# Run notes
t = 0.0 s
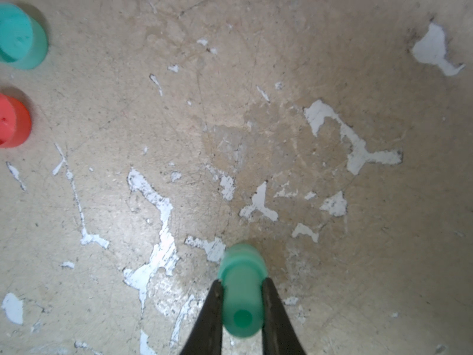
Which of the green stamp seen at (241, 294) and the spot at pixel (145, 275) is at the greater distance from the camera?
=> Farther: the spot at pixel (145, 275)
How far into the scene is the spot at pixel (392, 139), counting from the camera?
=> The depth is 0.113 m.
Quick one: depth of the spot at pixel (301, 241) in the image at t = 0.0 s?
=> About 0.116 m from the camera.
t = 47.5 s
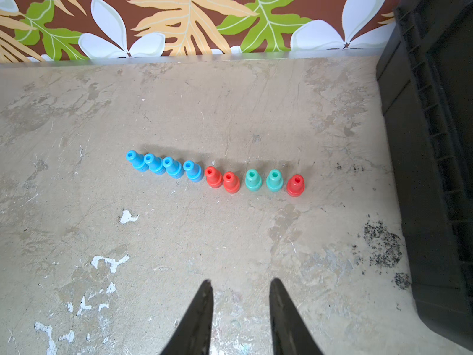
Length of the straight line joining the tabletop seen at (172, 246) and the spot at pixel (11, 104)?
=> I'd say 0.514 m.
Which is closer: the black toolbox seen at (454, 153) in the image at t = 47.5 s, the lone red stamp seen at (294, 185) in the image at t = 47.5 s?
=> Pretty sure it's the black toolbox.
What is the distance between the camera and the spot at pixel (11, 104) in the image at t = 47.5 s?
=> The depth is 0.464 m.
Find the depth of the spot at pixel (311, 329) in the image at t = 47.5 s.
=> About 0.249 m.
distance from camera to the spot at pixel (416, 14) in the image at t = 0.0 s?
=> Roughly 0.108 m from the viewpoint.
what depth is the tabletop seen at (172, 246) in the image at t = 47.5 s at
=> 0.307 m from the camera.
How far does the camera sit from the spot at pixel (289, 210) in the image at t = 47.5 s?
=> Maybe 0.303 m.
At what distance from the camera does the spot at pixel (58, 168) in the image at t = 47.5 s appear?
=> The spot at pixel (58, 168) in the image at t = 47.5 s sits about 0.385 m away.
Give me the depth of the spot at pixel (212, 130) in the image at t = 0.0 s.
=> Depth: 0.110 m.
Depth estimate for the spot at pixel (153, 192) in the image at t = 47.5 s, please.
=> About 0.342 m from the camera.
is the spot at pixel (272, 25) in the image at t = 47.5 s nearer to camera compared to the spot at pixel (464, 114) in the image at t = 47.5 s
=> nope
